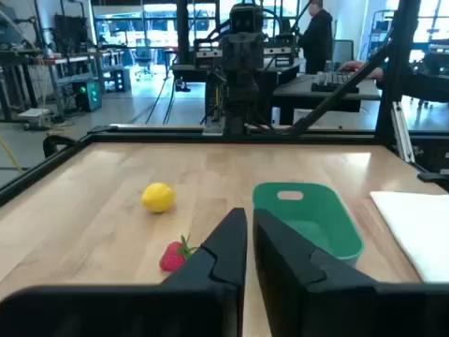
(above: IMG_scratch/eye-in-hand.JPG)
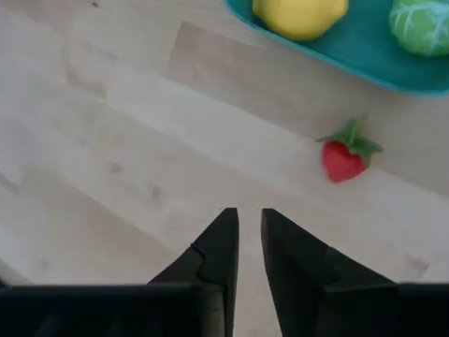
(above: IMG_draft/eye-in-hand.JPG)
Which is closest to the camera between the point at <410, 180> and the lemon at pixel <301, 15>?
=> lemon at pixel <301, 15>
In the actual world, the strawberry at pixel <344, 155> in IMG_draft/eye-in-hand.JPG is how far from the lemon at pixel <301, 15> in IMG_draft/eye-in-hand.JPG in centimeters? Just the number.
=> 9
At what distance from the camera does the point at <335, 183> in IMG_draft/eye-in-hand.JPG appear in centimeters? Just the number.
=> 22
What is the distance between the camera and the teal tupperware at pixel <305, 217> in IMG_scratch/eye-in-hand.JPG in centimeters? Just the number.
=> 39
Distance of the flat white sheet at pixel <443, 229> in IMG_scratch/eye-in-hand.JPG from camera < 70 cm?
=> yes
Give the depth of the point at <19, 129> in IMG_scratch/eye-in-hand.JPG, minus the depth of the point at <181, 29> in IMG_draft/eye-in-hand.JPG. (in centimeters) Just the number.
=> 333
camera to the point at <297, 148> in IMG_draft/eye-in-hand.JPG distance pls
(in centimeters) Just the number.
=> 23
